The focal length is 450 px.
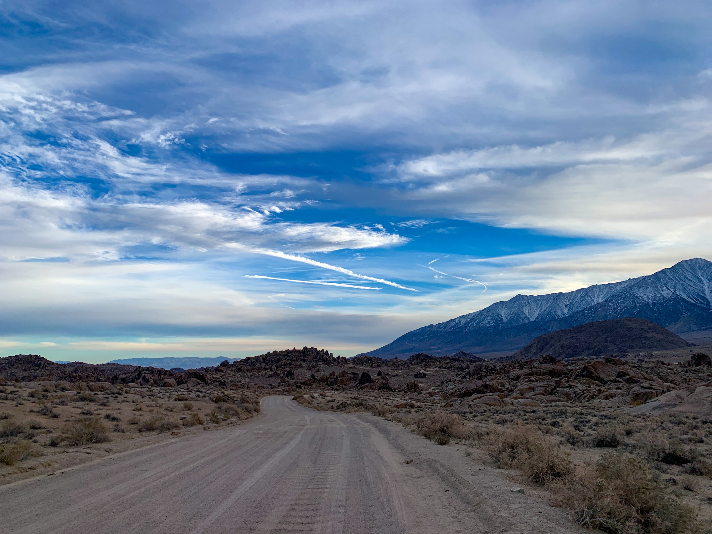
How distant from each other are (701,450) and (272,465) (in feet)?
44.9

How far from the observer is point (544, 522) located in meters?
7.21

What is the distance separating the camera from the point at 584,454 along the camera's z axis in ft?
47.5

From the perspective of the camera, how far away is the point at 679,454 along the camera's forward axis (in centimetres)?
1302

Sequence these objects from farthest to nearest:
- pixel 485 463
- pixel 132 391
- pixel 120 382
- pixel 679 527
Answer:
1. pixel 120 382
2. pixel 132 391
3. pixel 485 463
4. pixel 679 527

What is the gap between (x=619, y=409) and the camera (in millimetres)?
29484

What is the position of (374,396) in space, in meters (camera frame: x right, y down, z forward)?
(2.58, 17.65, 60.94)

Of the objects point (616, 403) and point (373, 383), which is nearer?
point (616, 403)

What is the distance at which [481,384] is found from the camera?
173 ft

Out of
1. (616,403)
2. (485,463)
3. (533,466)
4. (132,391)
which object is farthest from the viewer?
(132,391)

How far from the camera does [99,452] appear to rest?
1429cm

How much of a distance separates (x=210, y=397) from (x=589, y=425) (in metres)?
38.5

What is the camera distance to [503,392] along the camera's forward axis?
45.8 meters

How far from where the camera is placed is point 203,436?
20531 millimetres

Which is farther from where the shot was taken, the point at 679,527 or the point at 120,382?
the point at 120,382

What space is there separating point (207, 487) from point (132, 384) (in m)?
67.3

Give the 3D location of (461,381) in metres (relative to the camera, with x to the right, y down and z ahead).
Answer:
(17.19, 18.65, 72.88)

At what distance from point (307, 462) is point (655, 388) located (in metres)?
33.9

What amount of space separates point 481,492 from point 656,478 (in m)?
3.39

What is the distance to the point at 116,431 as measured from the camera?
19484 millimetres

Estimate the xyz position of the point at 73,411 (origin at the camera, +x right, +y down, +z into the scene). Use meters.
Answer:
(-15.17, 7.77, 24.06)

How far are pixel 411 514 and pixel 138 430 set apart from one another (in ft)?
55.9

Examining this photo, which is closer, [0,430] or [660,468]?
[660,468]
